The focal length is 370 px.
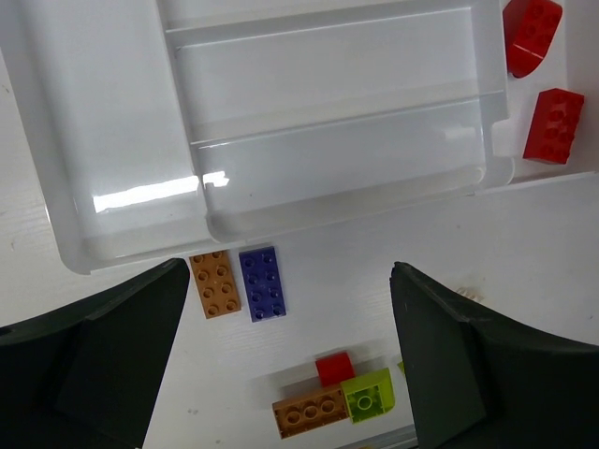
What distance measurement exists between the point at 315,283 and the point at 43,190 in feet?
0.746

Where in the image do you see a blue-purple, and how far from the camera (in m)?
[262,283], 0.326 m

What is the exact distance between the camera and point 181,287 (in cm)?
14.2

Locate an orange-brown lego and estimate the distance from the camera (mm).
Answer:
[309,415], 330 mm

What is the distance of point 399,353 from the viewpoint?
0.366m

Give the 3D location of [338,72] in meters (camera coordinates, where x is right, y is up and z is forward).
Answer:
(0.033, 0.133, 0.312)

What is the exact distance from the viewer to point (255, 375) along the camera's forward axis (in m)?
0.346

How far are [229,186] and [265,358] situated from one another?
0.536 ft

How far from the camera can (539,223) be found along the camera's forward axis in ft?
1.205

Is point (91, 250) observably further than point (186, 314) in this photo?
No

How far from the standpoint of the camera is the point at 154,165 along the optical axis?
302 mm

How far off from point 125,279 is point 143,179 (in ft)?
0.287

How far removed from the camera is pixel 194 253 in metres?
0.311

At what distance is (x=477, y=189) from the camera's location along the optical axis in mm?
341

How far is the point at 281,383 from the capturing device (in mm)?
351

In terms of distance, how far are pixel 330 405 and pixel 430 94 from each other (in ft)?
0.968

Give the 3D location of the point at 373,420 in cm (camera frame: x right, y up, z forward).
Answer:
(7.6, -19.7, 37.3)

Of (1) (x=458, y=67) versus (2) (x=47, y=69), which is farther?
(1) (x=458, y=67)

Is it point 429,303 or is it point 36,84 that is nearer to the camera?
point 429,303
